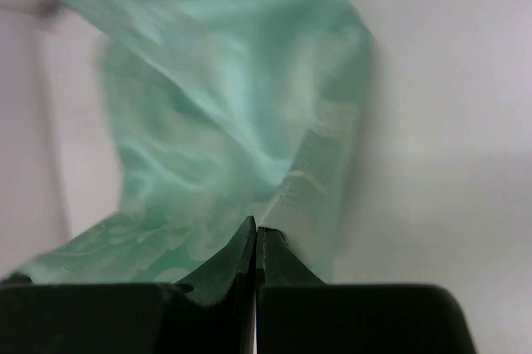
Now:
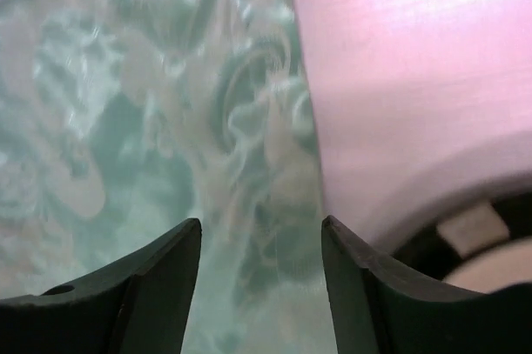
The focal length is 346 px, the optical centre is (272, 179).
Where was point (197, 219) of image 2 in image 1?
moved
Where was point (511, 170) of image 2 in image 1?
out of view
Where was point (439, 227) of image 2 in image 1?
out of view
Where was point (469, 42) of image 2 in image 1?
out of view
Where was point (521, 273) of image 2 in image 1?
out of view
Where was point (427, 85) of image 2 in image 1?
out of view
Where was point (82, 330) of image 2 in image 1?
on the gripper
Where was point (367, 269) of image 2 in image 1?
on the gripper
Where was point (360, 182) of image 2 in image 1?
out of view
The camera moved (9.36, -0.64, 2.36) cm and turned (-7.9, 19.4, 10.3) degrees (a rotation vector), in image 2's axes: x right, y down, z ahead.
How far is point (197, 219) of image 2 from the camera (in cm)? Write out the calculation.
Same point in image 1: it moved, so can't triangulate
Depth ≈ 14.6 cm
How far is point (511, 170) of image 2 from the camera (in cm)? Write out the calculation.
Same point in image 1: out of view, so can't triangulate
Depth ≈ 16.1 cm
